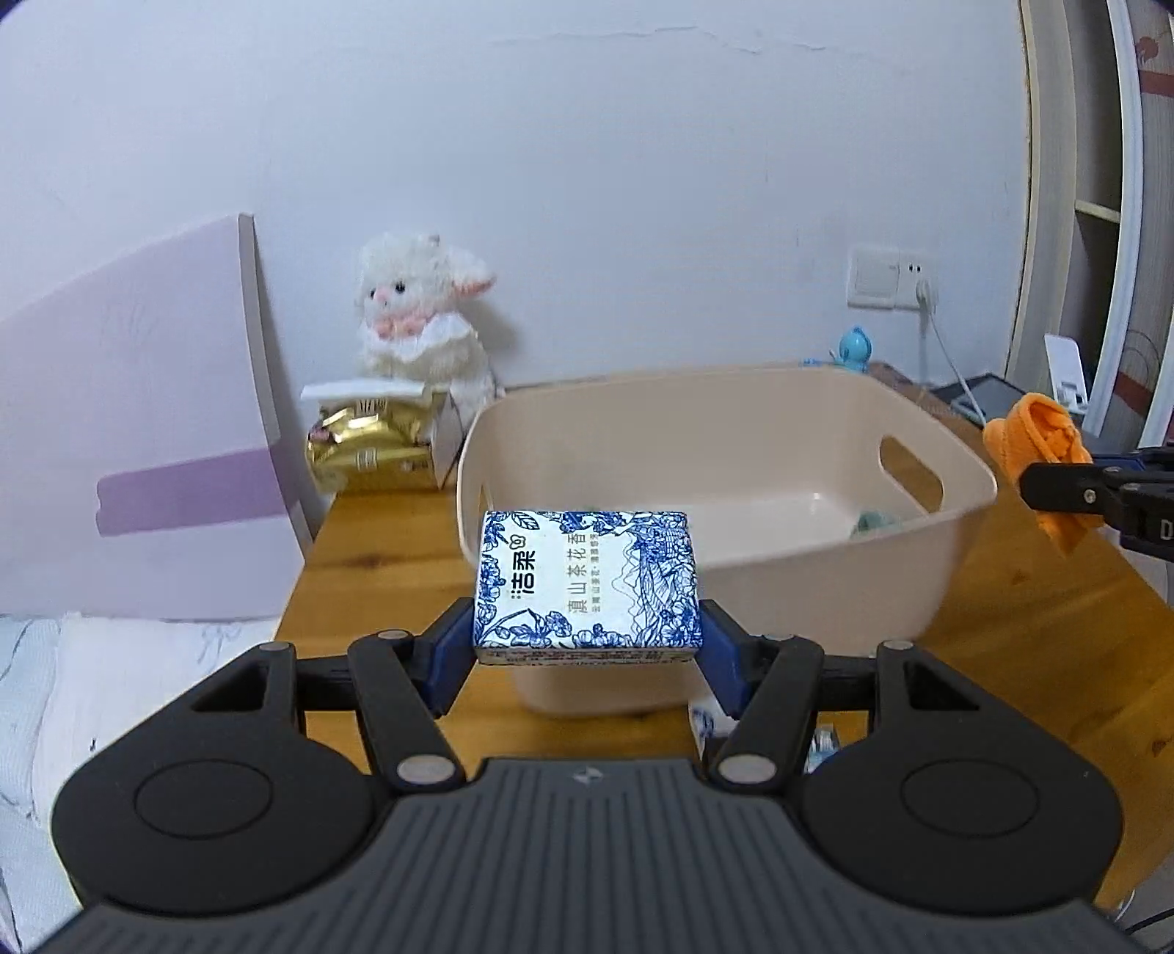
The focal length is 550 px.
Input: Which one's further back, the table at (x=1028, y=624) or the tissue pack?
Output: The table
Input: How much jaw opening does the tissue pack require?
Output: 5.9 cm
